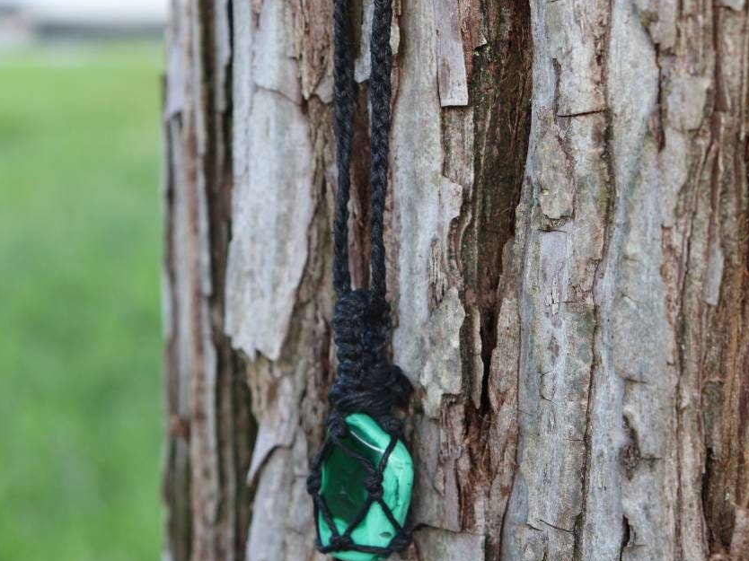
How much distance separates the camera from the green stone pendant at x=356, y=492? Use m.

It's 0.277 m away.

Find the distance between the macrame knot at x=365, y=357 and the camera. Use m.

I'd estimate 0.269 m.

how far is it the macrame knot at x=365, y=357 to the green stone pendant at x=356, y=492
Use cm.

Estimated: 2.6 cm.

